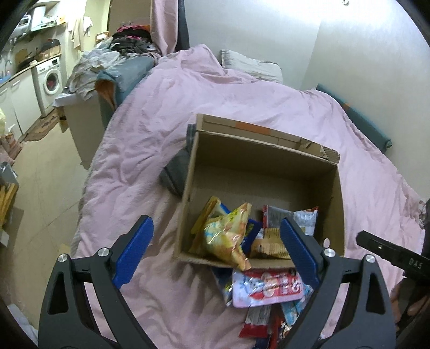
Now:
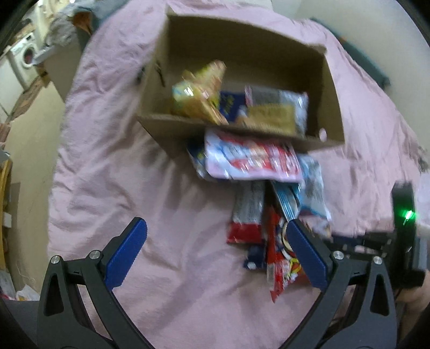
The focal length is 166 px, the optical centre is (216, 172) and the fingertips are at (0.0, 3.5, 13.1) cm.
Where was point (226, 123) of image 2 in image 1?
[249, 267]
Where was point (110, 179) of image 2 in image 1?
[141, 285]
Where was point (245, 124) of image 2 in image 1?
[261, 246]
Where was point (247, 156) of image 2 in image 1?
[263, 290]
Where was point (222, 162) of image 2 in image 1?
[245, 297]
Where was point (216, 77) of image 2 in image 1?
[244, 222]
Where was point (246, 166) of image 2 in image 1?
[262, 297]
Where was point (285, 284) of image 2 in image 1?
out of view
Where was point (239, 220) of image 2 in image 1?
[250, 322]
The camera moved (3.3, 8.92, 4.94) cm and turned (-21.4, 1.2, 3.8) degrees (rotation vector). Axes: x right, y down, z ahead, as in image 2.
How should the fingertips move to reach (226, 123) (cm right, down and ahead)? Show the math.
In image 1: (249, 267)
Lens distortion: too large to triangulate
Depth by eye ≈ 16.1 cm
Right of the camera ≈ 1.0 cm
Down from the camera ≈ -4.9 cm
From the fingertips = (right, down, depth) - fingertips = (1.0, -4.9, 16.1) - (0.0, 3.5, 13.1) = (1.0, -8.4, 3.0) cm
Between the fingers? no
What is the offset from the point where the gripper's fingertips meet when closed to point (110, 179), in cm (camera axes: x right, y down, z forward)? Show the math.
In image 1: (141, 285)
Lens distortion: noticeable, but triangulation still works here
Corrected for the turn = (141, 285) rotated by (21.4, -1.2, -3.8) degrees = (154, 214)
Shift in x = 154 - 110 = 44 px
Pixels from centre = 154 - 216 = -62 px
Depth = (focal length * move right - pixels from centre * move ahead) / shift = (166 * 3.3 - (-62) * 4.94) / 44 = (547.8 - (-306.28)) / 44 = 854.08 / 44 = 19.4 cm
Right of the camera ≈ -14.5 cm
Down from the camera ≈ 0.9 cm
From the fingertips = (right, down, depth) - fingertips = (-14.5, 0.9, 19.4) - (0.0, 3.5, 13.1) = (-14.5, -2.6, 6.3) cm
Between the fingers? no
